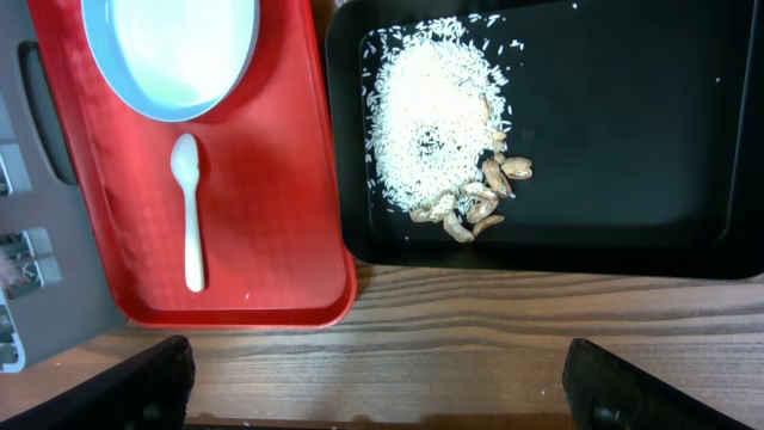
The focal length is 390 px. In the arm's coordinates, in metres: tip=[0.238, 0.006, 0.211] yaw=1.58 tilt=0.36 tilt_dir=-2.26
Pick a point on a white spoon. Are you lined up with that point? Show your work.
White spoon: pixel (184, 160)
Spot straight below the gripper: (458, 206)
Gap right in the image ≈ -0.258 m
Gap up in the image ≈ 0.030 m
Image right, in the arm's axes = (cos(yaw), sin(yaw)) = (cos(1.58), sin(1.58)) = (-0.009, 1.000)
Image up, in the arm's axes = (-sin(yaw), cos(yaw)) = (-1.000, -0.009)
Move = gap right × image right + gap up × image up = -0.258 × (-0.009, 1.000) + 0.030 × (-1.000, -0.009) = (-0.028, -0.258) m
New position = tip + move = (0.238, 0.006) + (-0.028, -0.258) = (0.210, -0.252) m
Length of the move = √((-0.028)² + (-0.258)²) = 0.260 m
Lined up (within 0.02 m)? 0.260 ≥ 0.02, so no
